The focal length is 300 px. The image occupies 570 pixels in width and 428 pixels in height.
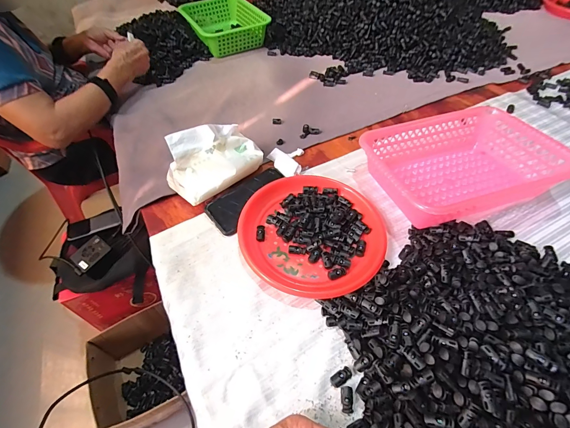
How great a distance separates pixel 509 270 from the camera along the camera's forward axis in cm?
41.6

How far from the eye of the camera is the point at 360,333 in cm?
39.1

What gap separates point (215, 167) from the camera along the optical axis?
526mm

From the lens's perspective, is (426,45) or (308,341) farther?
(426,45)

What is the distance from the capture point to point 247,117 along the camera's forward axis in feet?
2.341

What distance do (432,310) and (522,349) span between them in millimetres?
89

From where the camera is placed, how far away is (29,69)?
64.6 cm

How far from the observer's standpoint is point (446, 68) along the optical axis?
2.705ft

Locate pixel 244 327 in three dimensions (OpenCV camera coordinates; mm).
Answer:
(-56, 155, 416)

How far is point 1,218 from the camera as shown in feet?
3.566

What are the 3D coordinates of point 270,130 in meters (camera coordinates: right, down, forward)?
(-0.033, -0.184, 0.671)

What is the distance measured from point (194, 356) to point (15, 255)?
3.089ft

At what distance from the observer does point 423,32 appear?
848 mm

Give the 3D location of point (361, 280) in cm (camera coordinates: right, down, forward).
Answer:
(10.9, 9.5, 44.1)

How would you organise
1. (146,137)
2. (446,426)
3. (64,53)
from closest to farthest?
1. (446,426)
2. (146,137)
3. (64,53)

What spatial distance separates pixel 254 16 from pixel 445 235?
0.960m

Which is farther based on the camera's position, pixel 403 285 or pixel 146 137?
pixel 146 137

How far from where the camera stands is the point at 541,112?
2.328ft

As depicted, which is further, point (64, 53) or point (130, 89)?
point (64, 53)

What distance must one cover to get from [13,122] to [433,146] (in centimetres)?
85.1

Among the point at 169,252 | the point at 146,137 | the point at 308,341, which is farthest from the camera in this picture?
the point at 146,137

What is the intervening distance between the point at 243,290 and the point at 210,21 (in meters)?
0.965

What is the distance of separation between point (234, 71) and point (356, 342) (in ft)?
2.458
